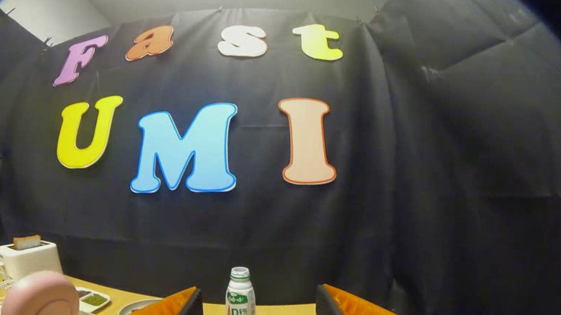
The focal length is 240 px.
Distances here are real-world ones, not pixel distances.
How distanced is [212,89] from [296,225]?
55.0 centimetres

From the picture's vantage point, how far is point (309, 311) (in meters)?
0.509

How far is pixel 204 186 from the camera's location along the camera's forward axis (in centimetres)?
63.5

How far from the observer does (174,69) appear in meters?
0.747

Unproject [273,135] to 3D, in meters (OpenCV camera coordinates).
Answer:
(-0.018, -0.075, 0.695)

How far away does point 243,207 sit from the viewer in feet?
2.067

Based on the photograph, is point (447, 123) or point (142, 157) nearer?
point (447, 123)

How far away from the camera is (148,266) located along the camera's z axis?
554mm

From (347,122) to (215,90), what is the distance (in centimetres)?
43.2

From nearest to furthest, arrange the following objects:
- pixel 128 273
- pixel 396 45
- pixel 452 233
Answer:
pixel 452 233 → pixel 128 273 → pixel 396 45

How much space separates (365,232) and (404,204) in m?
0.161

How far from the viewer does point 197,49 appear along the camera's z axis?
0.781m

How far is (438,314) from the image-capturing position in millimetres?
401

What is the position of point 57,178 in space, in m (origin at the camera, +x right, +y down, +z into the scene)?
(-0.794, 0.039, 0.582)

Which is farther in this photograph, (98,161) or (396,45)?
(396,45)

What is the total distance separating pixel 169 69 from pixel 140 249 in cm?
70.1

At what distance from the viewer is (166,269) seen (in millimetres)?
558

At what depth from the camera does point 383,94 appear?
78.1cm

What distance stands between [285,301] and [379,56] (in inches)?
41.17

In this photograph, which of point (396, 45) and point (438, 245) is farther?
point (396, 45)

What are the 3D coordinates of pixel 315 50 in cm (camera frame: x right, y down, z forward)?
(13.8, -47.2, 82.9)

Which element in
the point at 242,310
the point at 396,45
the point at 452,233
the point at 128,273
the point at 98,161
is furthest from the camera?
the point at 396,45

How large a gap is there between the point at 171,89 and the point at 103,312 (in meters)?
0.796
